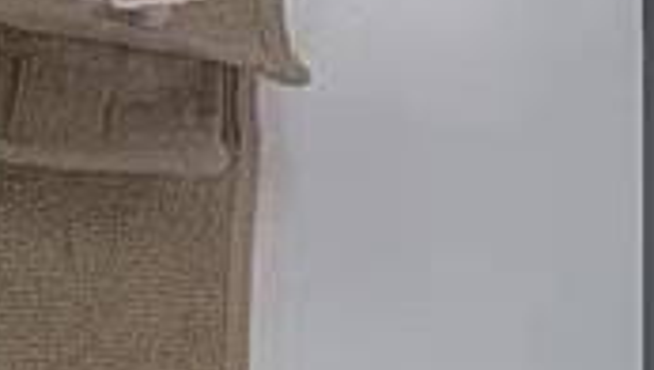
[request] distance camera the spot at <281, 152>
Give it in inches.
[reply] 11.0
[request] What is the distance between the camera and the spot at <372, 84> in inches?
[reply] 11.9
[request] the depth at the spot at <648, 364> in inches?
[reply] 64.3
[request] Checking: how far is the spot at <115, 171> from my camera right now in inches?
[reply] 9.6
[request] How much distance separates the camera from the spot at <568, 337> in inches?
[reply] 13.4
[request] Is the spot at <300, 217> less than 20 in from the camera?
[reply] Yes
